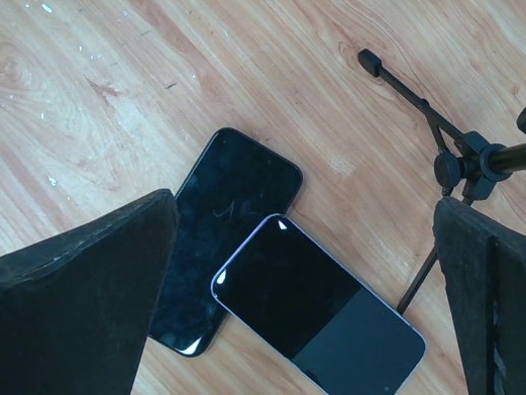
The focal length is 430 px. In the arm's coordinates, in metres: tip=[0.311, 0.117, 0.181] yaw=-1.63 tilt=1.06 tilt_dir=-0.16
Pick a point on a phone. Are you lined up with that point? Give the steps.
Phone: at (285, 288)
Where the gripper would land if it went straight down: (277, 214)
Error right in the image ≈ 0.006 m
Error up in the image ≈ -0.049 m
Image right, in the arm's axes = (cos(yaw), sin(yaw)) = (cos(-1.63), sin(-1.63)) = (-0.059, -0.998)
Image up, in the arm's axes = (-sin(yaw), cos(yaw)) = (0.998, -0.059)
Move = error right × image right + error up × image up = 0.006 × (-0.059, -0.998) + (-0.049) × (0.998, -0.059) = (-0.049, -0.003) m
New position = tip + move = (0.311, 0.117) + (-0.049, -0.003) = (0.262, 0.114) m
Length of the move = √((-0.049)² + (-0.003)²) = 0.049 m
Lined up (within 0.02 m)? 0.049 ≥ 0.02, so no
